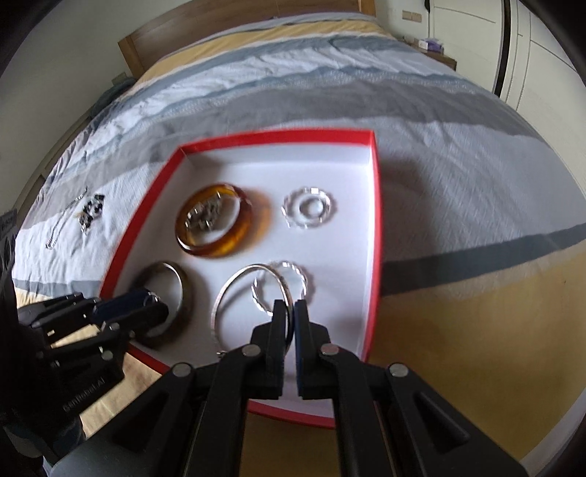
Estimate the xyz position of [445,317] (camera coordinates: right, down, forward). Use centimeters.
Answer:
(10.1, 4.6, 11.6)

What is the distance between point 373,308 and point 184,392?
88 mm

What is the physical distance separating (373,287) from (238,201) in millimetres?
125

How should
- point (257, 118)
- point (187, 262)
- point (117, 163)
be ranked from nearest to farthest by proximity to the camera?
point (187, 262), point (257, 118), point (117, 163)

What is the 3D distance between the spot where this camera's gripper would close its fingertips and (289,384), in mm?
48

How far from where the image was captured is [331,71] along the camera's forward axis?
34.4cm

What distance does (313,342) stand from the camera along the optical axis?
8.4 cm

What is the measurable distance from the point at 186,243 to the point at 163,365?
3.95 inches

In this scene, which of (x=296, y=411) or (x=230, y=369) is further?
(x=296, y=411)

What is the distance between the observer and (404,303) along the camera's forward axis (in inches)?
5.03

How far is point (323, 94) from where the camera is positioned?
28.2cm

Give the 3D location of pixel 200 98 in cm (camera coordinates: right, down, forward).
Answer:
(-19.1, -31.7, 37.8)

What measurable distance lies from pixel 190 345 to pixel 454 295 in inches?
7.43

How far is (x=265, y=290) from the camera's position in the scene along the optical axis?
0.152 m

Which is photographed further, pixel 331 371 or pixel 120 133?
pixel 120 133

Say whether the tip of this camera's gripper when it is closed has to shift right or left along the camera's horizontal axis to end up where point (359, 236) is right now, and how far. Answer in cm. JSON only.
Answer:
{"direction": "right", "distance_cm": 4.9}

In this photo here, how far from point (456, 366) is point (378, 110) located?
28.6 centimetres

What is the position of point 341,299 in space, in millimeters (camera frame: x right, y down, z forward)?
(33, 33, 139)

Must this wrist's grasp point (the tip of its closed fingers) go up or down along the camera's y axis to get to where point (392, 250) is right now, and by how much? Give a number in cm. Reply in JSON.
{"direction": "up", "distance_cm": 3.4}

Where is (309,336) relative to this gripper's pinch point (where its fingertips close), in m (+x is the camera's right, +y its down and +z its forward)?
(0.007, 0.000, -0.042)

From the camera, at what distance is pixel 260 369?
0.072m

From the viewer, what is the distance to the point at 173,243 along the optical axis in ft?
0.612

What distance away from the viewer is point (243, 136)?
192 mm

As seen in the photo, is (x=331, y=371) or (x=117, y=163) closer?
(x=331, y=371)

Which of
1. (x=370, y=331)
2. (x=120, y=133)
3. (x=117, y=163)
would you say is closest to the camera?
(x=370, y=331)

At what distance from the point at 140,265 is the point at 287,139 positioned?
0.588 feet

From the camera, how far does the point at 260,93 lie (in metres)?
0.325
